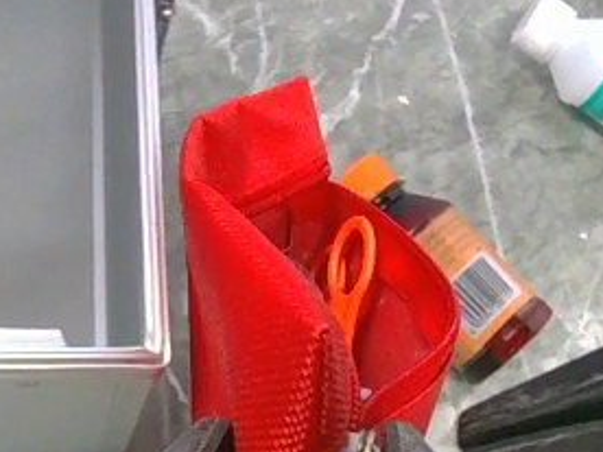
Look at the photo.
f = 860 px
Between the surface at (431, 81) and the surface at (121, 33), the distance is 18.6 centimeters.
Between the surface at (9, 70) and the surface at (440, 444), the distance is 22.9 centimeters.
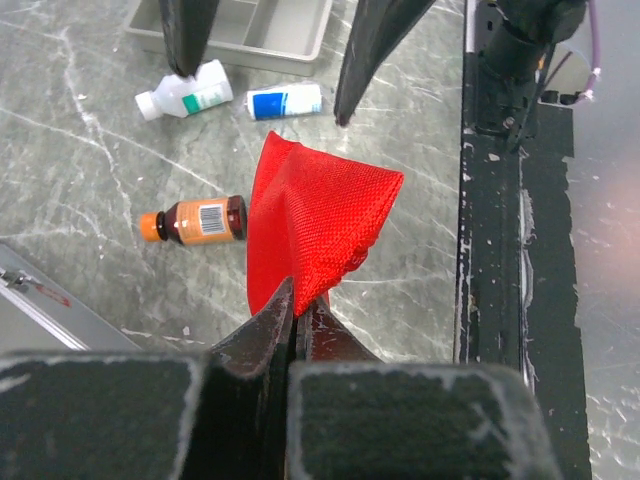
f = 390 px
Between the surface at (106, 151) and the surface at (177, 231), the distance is 15.9 centimeters.
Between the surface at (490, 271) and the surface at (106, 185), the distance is 41.7 centimeters.
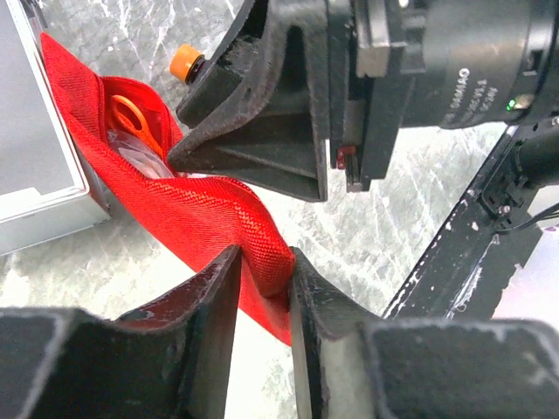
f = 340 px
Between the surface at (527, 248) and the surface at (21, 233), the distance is 52.6 centimeters.
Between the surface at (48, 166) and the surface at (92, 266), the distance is 12.6 centimeters.
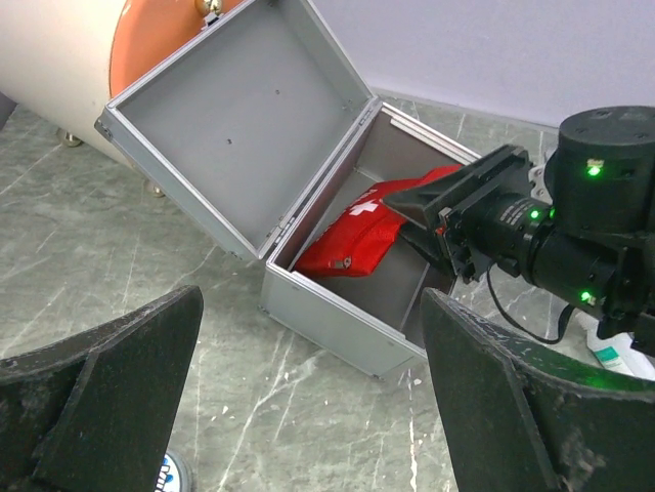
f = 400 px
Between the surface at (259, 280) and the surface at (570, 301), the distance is 30.6 centimeters.
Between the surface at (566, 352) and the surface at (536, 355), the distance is 50.0 centimeters.
